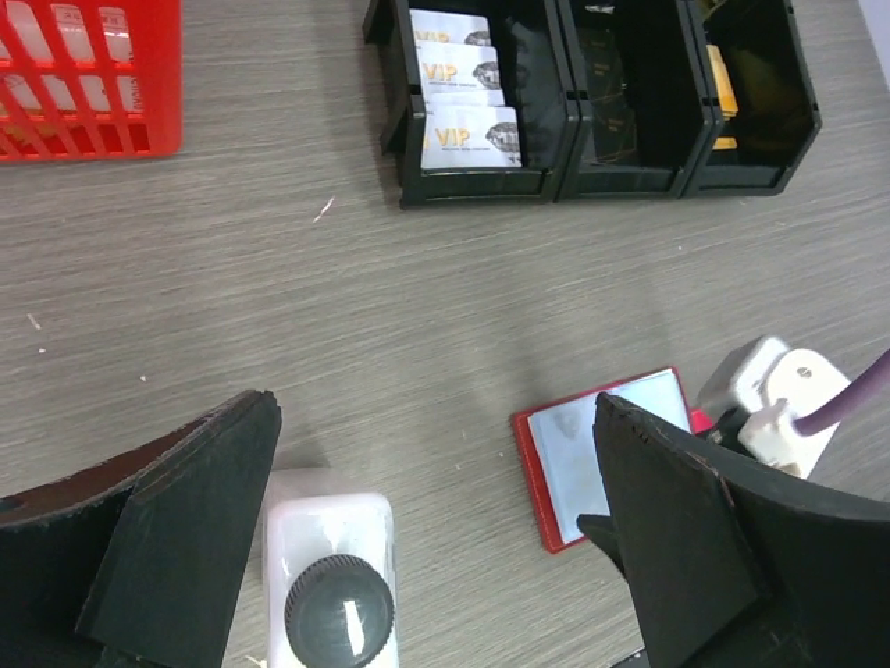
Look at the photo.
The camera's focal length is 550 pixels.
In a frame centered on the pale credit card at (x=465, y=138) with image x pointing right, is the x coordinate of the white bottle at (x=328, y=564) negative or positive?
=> negative
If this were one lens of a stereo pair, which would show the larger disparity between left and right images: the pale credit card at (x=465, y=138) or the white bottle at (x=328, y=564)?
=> the white bottle
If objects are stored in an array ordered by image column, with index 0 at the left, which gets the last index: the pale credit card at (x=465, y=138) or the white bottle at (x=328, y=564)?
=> the pale credit card
